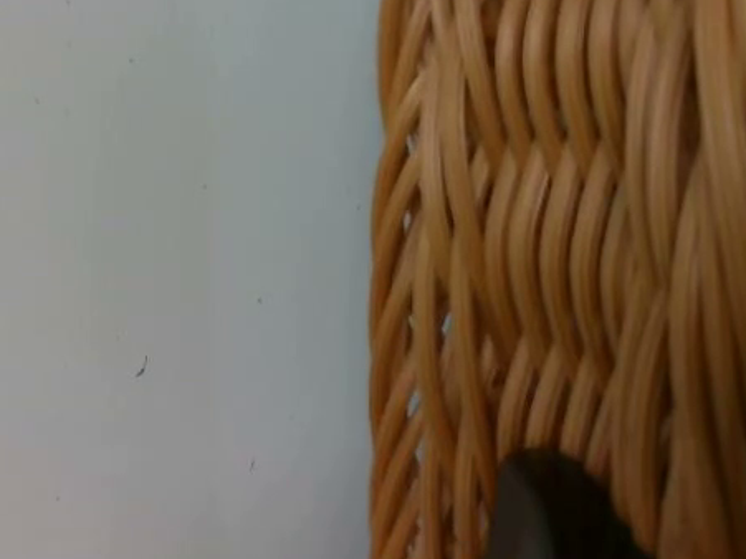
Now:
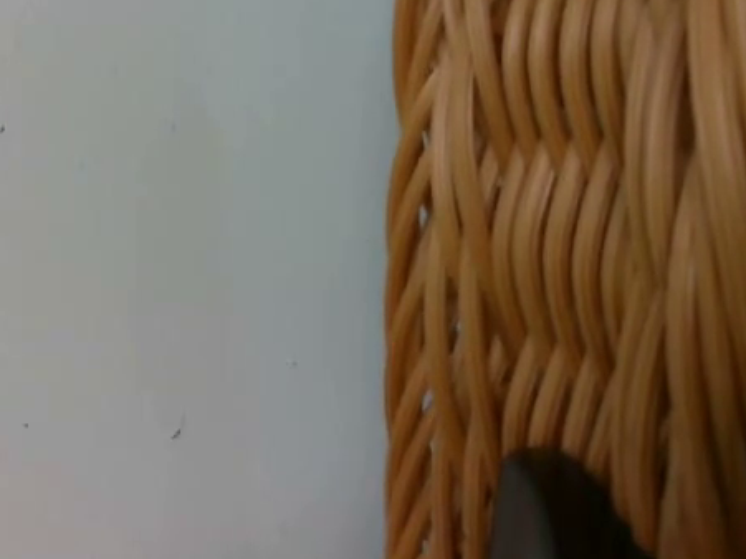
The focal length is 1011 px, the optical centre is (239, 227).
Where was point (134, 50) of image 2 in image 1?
out of view
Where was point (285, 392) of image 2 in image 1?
[246, 326]
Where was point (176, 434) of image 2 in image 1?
[135, 368]
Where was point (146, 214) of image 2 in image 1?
[98, 147]
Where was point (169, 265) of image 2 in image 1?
[124, 199]
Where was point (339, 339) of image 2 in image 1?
[300, 273]
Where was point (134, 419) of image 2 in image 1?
[92, 354]
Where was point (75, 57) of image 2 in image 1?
out of view
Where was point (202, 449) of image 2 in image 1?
[163, 383]
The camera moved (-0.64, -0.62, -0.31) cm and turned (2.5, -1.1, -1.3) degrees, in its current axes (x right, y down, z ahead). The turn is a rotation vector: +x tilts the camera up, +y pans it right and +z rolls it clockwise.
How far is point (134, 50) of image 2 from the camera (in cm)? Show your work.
Same point in image 1: out of view, so can't triangulate
Estimated depth ≈ 25.8 cm
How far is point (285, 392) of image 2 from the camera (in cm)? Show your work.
Same point in image 1: (246, 326)
Lens distortion: small
Without the rotation = (246, 326) rotated by (-2.5, 1.1, 1.3) degrees = (263, 371)
Parallax in x = 263 - 285 = -22 px
Pixels from centre = 263 - 239 = 24 px
Depth = (focal length × move right - pixels from centre × move ahead) / parallax = (1011 × (-0.64) - 24 × (-0.31)) / (-22) = (-647.04 - (-7.44)) / (-22) = -639.6 / (-22) = 29.1 cm
